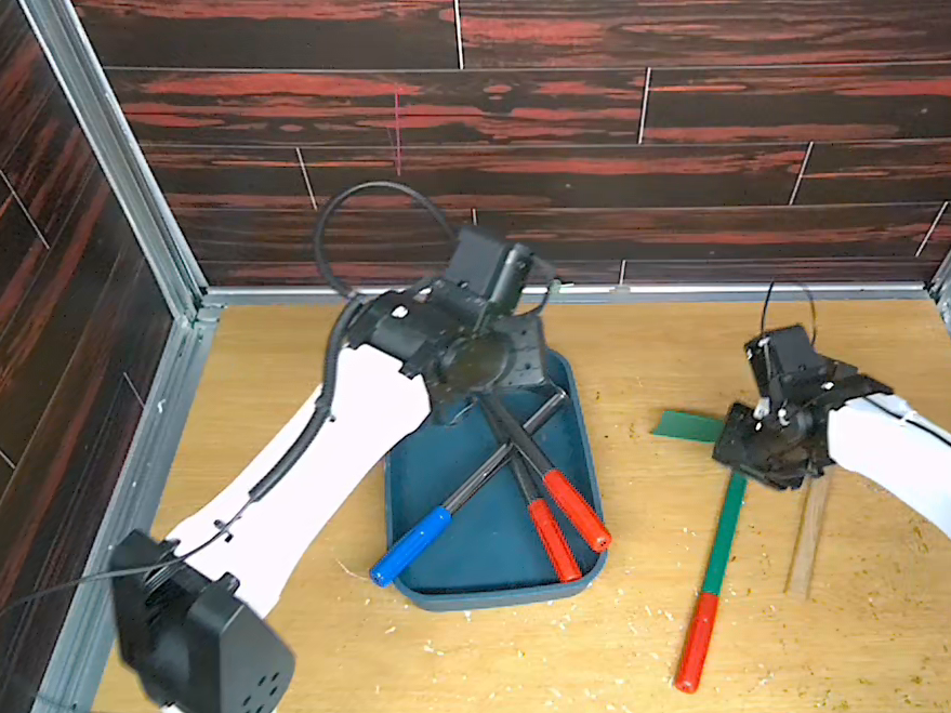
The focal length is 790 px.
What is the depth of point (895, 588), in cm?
93.4
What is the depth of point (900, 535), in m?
0.978
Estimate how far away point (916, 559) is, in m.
0.956
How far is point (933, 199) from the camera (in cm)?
113.4
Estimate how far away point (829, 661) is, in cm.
87.9
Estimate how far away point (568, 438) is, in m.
1.051
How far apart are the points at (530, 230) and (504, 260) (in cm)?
57.5
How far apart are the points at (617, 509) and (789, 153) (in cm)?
52.5
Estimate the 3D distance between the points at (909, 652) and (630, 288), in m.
0.645
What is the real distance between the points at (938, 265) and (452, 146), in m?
0.778
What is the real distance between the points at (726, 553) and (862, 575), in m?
0.164
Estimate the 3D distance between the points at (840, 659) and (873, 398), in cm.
36.7
